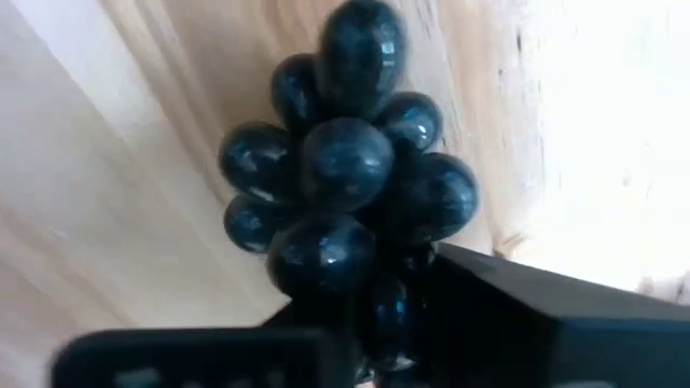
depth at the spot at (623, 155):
4.9 in.
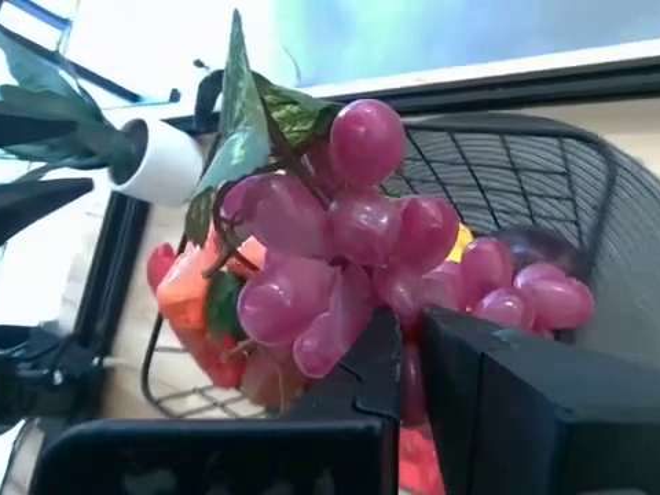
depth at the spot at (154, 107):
26.0 in.
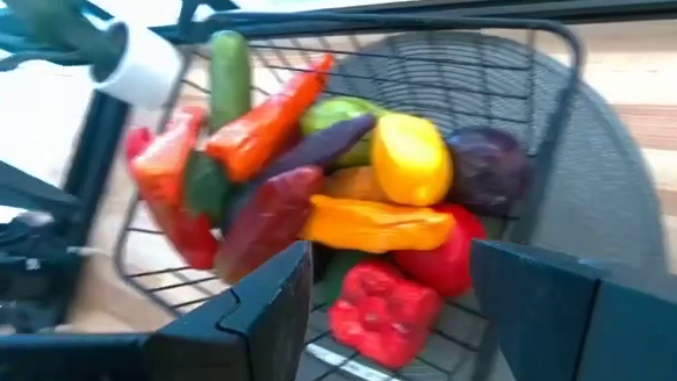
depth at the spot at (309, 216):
10.5 in.
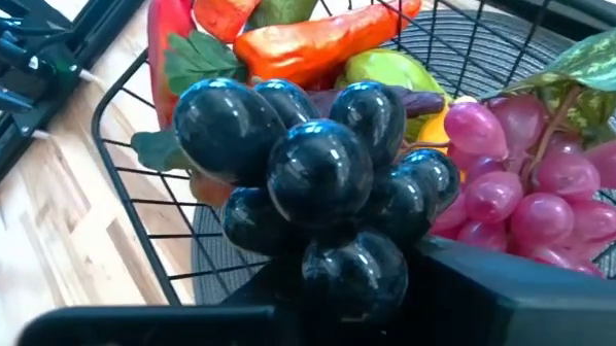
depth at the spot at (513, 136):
5.0 in.
